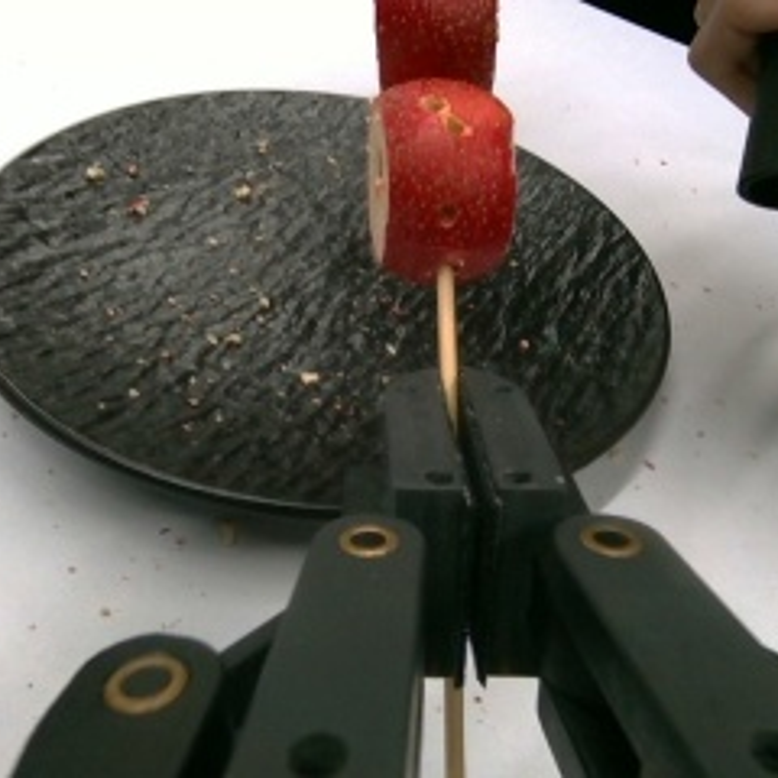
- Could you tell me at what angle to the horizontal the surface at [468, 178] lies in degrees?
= 50
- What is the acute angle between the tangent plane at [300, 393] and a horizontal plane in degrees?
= 7
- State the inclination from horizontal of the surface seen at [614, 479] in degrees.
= 0
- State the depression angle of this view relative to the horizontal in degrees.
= 44
